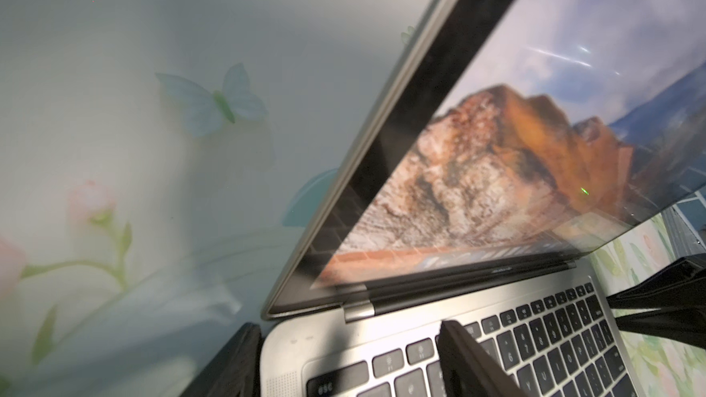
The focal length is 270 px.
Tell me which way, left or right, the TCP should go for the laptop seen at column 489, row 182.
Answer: right
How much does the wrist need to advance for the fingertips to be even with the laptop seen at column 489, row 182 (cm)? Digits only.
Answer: 1.0
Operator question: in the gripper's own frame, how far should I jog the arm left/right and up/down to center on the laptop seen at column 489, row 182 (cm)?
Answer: right: 4.2 and up: 4.9
